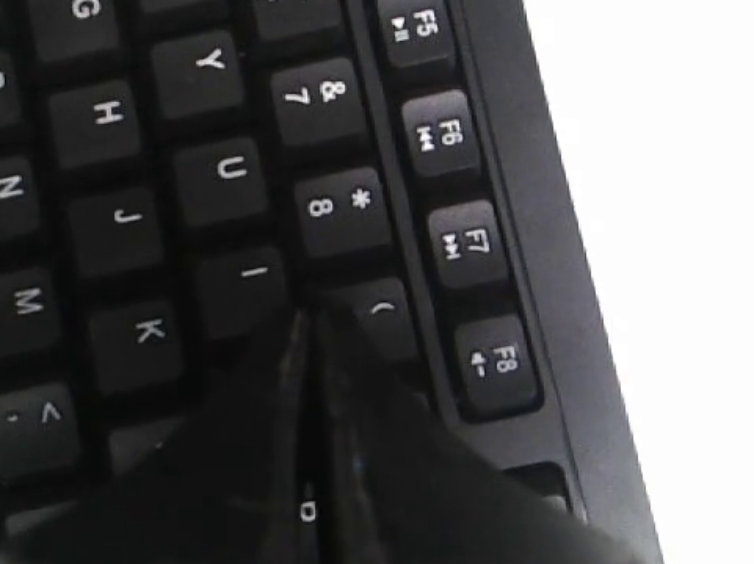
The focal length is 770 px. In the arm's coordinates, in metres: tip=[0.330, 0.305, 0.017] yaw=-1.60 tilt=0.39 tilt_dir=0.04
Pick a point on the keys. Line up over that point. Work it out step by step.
Keys: at (94, 127)
Spot straight below the gripper: (311, 395)
Error right in the picture: about -0.037 m
Error up in the picture: about 0.043 m
Picture right, in the arm's axes = (cos(yaw), sin(yaw)) = (cos(-1.60), sin(-1.60)) = (-0.029, -1.000)
Picture up, in the arm's axes = (-sin(yaw), cos(yaw)) = (1.000, -0.029)
Move = error right * picture right + error up * picture up = -0.037 * (-0.029, -1.000) + 0.043 * (1.000, -0.029) = (0.044, 0.036) m
Target = tip + move = (0.330, 0.305) + (0.044, 0.036) = (0.374, 0.341) m
Distance to move = sqrt(0.044^2 + 0.036^2) = 0.057 m
Lined up before moving (within 0.02 m)? 0.057 >= 0.02, so no
